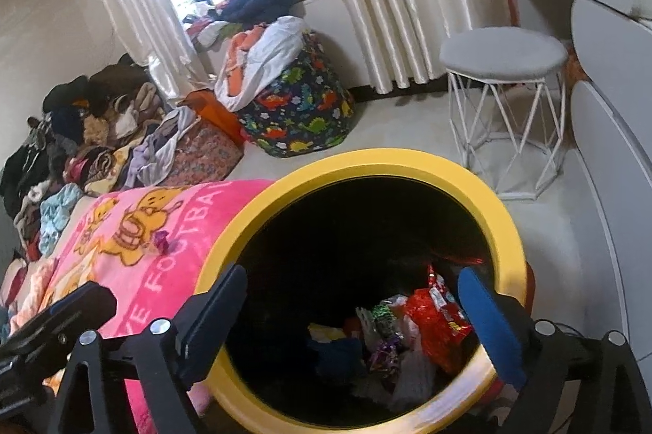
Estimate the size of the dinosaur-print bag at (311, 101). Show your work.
True size ≈ 49.5 cm
Edge pixels: (267, 152), (336, 73)
Size in the image = √((336 - 267)² + (152 - 73)²) = 105 px
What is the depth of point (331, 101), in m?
1.218
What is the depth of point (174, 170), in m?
1.222
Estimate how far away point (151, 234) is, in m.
0.382
